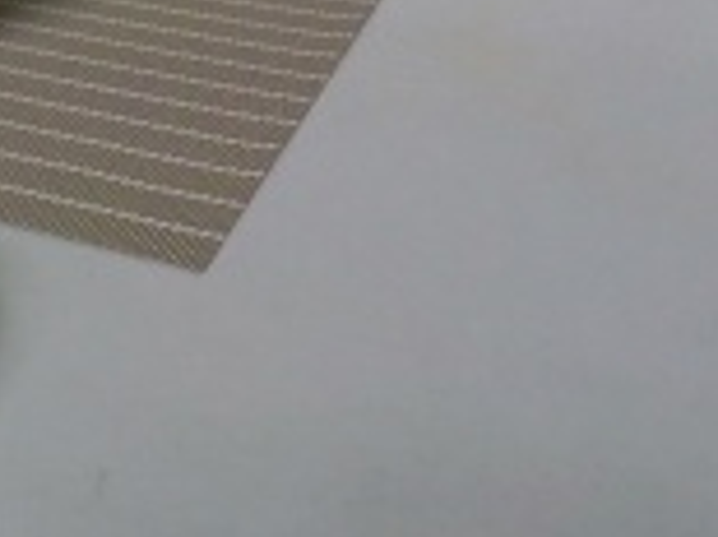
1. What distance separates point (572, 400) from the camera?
21.0cm
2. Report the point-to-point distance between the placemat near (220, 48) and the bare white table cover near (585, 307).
14.6cm
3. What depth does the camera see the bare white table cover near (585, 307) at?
23.0cm
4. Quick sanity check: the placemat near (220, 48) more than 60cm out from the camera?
no
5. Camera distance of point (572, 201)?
25.8cm
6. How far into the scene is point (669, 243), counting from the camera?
24.7cm
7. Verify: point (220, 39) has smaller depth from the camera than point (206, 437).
no
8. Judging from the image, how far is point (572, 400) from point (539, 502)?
2.6cm
